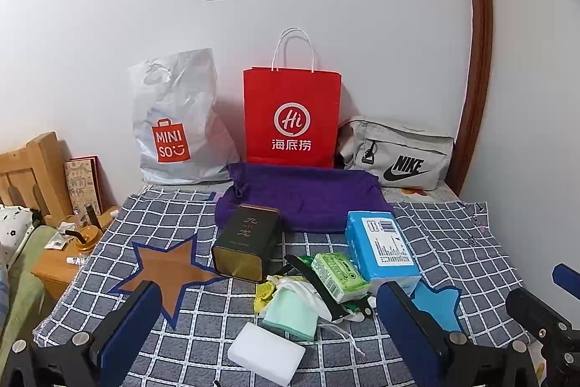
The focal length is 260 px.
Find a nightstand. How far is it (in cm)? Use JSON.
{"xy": [61, 271], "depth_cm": 56.3}
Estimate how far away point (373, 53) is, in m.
0.58
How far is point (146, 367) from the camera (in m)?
0.25
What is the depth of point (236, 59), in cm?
60.6
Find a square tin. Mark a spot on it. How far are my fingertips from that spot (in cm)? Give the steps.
Where the fingertips would meet: pixel (269, 276), depth ≈ 13.1 cm
Square tin: pixel (247, 243), depth ≈ 37.1 cm
Forward = object depth − fingertip depth = 37.1 − 13.1 = 24.0 cm
Right of the fingertips ≈ -3.3 cm
Down from the fingertips ≈ 1.5 cm
Straight-line distance = √(forward² + right² + down²) = √(24.0² + (-3.3)² + 1.5²) = 24.3 cm
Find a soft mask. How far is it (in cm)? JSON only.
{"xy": [291, 313], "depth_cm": 30.9}
